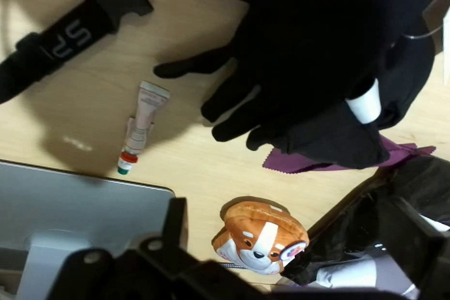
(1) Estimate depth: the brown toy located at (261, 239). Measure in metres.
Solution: About 0.443 metres.
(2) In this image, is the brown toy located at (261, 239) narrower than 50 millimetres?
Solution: Nope
